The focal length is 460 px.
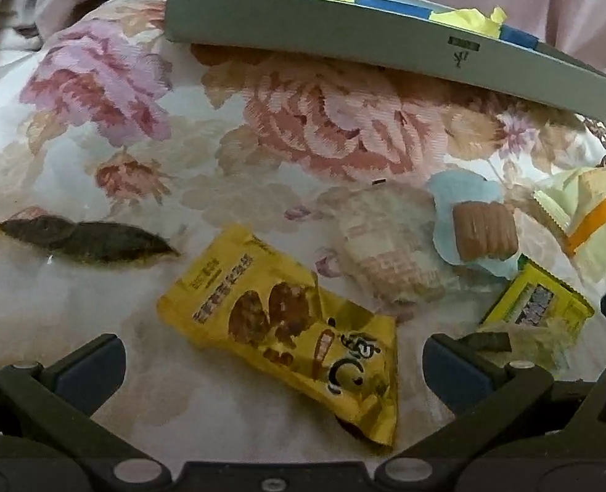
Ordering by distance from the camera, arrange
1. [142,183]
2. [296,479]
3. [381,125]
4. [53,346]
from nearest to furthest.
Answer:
1. [296,479]
2. [53,346]
3. [142,183]
4. [381,125]

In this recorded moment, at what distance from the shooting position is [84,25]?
0.881ft

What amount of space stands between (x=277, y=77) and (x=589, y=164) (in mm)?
281

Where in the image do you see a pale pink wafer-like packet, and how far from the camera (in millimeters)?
(386, 247), 224 millimeters

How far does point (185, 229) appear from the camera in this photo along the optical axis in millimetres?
226

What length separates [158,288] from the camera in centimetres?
19.2

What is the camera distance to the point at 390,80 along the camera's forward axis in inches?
11.88

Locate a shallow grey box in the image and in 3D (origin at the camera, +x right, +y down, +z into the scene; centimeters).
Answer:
[362,34], at (3.6, -12.3, 24.9)

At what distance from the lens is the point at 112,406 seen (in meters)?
0.144

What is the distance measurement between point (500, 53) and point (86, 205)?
269mm

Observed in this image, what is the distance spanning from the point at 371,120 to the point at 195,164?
0.408 ft

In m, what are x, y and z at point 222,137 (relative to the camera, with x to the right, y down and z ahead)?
(-0.052, -0.070, 0.290)

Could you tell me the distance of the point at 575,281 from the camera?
26.9 centimetres

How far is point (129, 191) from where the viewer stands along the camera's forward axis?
9.20 inches

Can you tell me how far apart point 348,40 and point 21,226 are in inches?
8.12

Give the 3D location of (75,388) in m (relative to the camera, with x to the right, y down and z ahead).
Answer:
(-0.058, 0.038, 0.104)

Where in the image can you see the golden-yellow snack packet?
(294,327)

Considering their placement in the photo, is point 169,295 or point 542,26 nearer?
point 169,295

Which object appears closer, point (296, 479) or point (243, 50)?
point (296, 479)

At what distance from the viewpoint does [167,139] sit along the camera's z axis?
0.279m

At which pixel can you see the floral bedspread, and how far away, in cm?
(35,296), 17.0 cm
